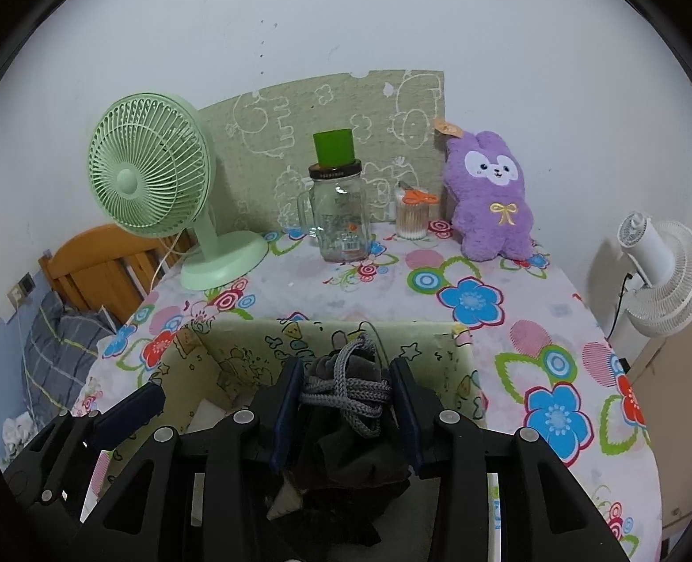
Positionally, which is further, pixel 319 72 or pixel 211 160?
pixel 319 72

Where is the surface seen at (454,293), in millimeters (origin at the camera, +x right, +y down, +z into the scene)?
(132, 14, 313)

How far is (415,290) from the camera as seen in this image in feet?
1.071

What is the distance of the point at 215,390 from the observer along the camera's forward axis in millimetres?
184

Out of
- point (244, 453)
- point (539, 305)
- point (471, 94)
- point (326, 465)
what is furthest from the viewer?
point (471, 94)

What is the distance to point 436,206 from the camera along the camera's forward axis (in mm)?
470

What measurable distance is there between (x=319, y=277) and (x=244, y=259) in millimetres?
140

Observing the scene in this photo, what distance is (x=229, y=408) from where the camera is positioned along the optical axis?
0.641 ft

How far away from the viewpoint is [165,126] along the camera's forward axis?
223mm

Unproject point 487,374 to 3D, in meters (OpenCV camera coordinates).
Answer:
(0.131, 0.084, 0.215)

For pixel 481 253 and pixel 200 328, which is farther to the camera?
pixel 481 253

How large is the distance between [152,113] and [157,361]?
0.304 metres

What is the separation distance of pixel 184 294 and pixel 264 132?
31.0 cm

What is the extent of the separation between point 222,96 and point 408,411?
0.540 metres

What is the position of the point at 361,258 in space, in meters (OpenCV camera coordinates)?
(0.022, -0.032, 0.393)

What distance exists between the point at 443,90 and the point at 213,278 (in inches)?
19.10

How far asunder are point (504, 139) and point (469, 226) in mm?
212

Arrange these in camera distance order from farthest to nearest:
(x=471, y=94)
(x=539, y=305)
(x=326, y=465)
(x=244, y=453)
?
(x=471, y=94) → (x=539, y=305) → (x=326, y=465) → (x=244, y=453)

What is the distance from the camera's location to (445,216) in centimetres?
47.9

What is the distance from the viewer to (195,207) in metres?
0.313

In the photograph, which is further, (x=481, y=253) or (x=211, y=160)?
(x=481, y=253)

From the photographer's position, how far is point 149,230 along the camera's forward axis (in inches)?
11.94

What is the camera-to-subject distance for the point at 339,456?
8.4 centimetres
